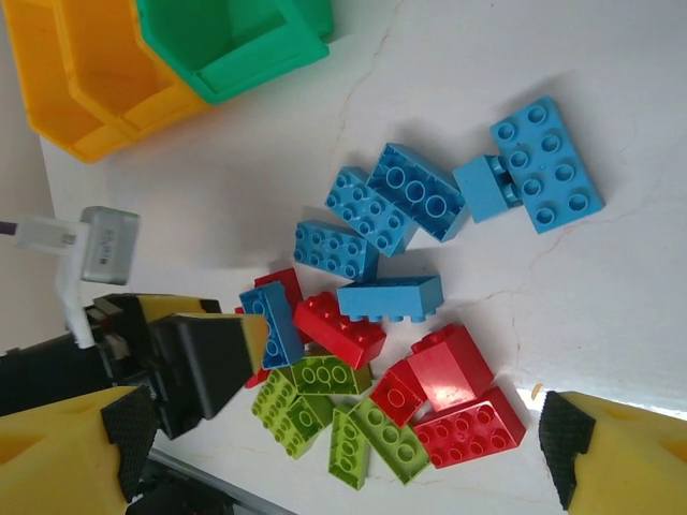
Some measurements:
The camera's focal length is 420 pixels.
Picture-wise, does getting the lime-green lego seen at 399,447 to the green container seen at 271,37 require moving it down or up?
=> up
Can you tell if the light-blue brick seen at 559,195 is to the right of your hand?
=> yes
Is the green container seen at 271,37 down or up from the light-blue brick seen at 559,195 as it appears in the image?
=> up
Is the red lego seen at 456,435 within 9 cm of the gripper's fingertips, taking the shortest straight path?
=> no
